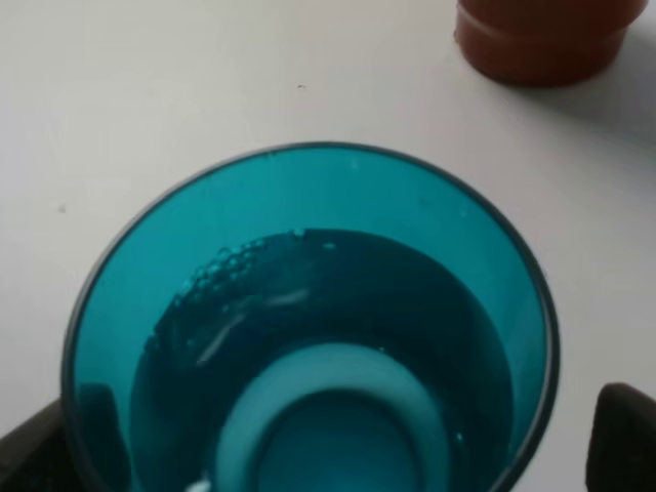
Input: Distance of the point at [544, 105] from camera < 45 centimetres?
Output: yes
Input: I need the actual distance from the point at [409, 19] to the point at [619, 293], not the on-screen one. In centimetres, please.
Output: 15.3 centimetres
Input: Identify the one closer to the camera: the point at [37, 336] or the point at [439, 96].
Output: the point at [37, 336]
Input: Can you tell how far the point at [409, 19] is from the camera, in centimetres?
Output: 28.1 centimetres
